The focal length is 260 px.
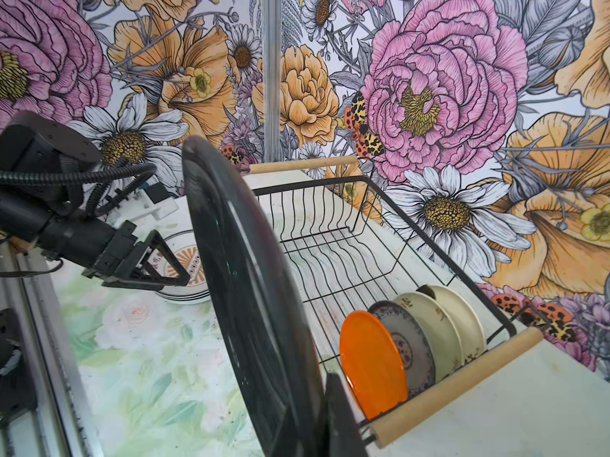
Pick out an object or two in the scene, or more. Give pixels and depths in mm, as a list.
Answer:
- plain orange plate [372, 364]: 361 mm
- blue-patterned plate [414, 347]: 368 mm

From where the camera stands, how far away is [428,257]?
66.7 centimetres

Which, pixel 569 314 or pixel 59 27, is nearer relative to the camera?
pixel 569 314

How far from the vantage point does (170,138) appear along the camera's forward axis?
737 millimetres

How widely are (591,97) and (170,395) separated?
0.770m

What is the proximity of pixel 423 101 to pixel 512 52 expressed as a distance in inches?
6.21

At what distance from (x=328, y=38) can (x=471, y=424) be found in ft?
2.719

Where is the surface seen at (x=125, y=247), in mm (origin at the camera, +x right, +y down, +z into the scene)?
(-217, 22, 322)

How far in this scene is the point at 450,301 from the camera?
396 millimetres

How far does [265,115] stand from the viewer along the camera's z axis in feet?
2.981

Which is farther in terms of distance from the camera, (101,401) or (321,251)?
(321,251)

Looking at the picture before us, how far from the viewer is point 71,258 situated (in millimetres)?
313

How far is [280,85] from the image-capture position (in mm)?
861

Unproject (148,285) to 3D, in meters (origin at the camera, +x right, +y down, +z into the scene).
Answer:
(-0.197, 0.069, 0.333)

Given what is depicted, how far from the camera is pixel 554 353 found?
1.608 feet

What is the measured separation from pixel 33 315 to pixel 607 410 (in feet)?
3.424

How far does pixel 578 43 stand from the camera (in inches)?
14.66

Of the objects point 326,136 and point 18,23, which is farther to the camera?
point 326,136
